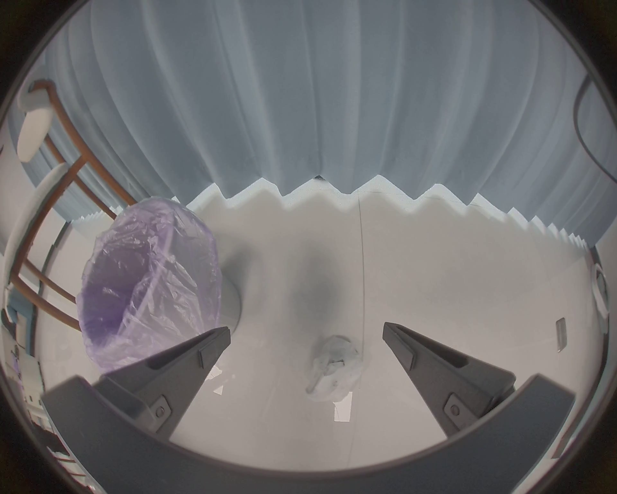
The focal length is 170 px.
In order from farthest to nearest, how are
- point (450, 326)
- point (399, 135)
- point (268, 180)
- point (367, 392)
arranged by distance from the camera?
1. point (268, 180)
2. point (399, 135)
3. point (450, 326)
4. point (367, 392)

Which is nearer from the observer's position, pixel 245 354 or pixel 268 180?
pixel 245 354

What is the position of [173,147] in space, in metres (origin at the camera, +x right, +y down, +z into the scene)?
(-0.413, -0.307, 0.375)

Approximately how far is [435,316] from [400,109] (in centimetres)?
47.2

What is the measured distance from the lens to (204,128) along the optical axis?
1.032 feet

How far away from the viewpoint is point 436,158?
0.985 ft

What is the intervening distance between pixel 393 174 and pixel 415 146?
116 mm

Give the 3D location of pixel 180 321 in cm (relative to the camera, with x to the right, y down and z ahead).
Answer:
(-11.2, 6.5, 11.7)

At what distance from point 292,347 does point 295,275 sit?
15.5cm

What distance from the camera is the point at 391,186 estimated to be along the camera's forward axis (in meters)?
0.500

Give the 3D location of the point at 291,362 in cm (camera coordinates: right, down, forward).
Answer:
(-3.0, 21.8, 27.7)

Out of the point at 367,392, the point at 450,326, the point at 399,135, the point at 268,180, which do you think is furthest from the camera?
the point at 268,180

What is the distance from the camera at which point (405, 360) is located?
6.7 cm

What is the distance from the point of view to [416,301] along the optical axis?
31.1cm

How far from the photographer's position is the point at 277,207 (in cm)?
49.1

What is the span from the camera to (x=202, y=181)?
1.717 feet

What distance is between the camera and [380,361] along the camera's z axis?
26.3cm

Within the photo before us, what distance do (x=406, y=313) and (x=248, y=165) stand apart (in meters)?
0.576

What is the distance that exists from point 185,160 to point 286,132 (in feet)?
1.208

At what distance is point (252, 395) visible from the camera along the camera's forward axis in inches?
9.43

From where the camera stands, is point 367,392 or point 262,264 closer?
point 367,392

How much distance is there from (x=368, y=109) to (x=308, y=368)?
51.7cm

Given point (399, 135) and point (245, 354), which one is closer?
point (245, 354)
